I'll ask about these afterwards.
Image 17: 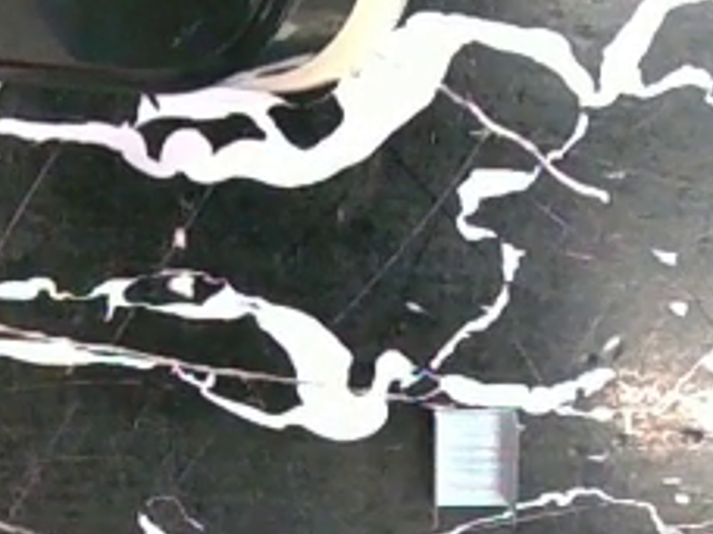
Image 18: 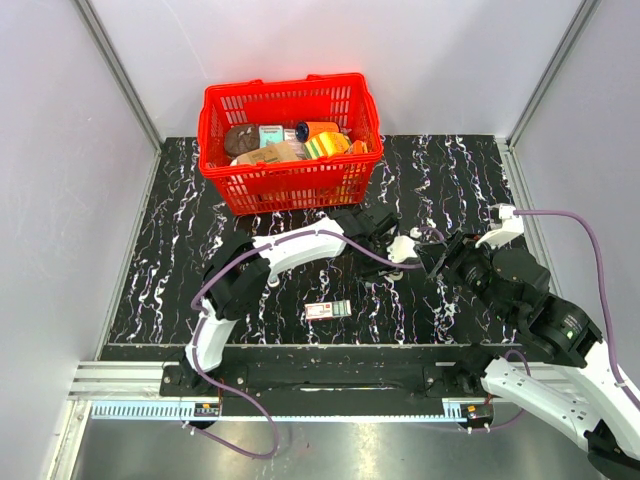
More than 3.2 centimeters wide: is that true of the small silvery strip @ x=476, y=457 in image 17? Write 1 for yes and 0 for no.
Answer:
0
